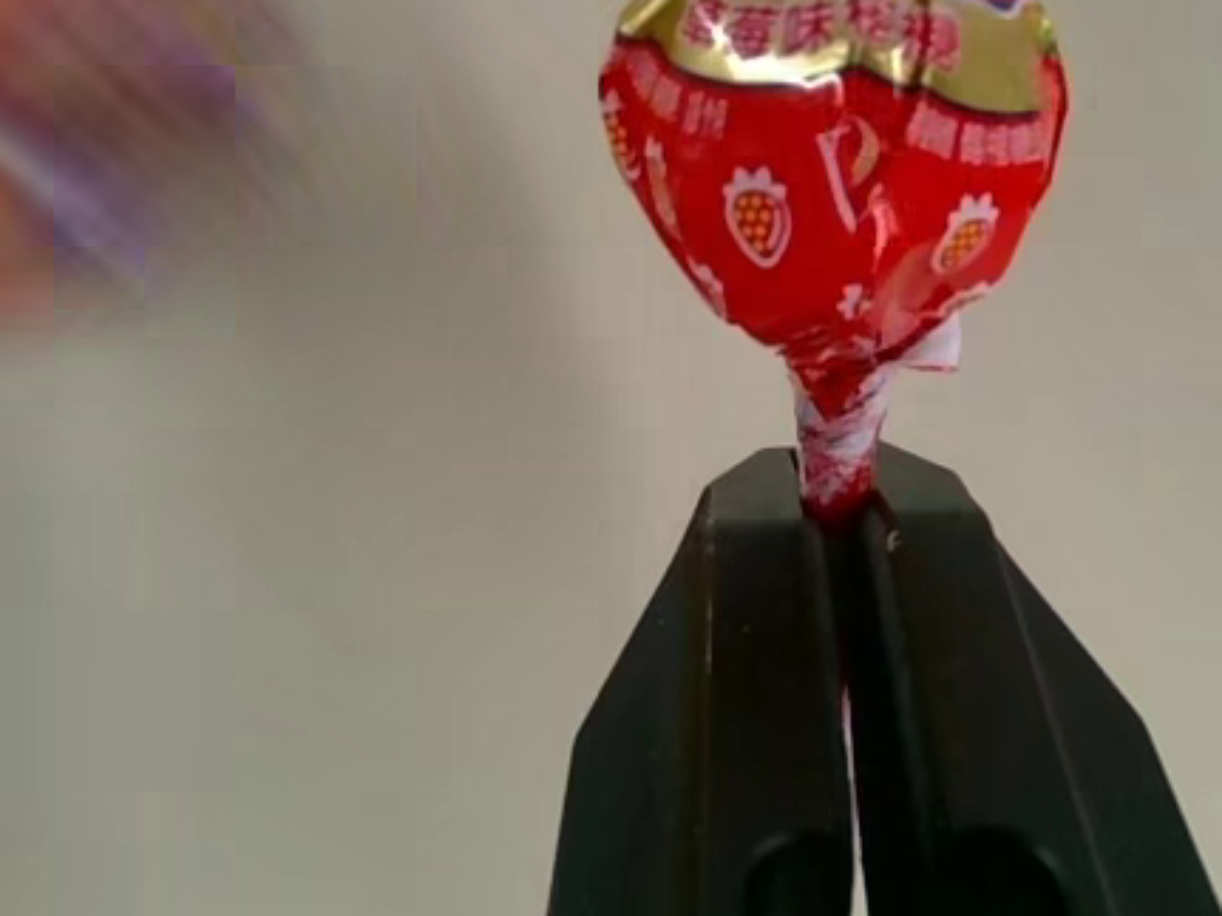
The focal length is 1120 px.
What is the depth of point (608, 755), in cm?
6.4
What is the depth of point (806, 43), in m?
0.070
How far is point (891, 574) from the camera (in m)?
0.074
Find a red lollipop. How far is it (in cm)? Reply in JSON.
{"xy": [837, 151], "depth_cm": 6.8}
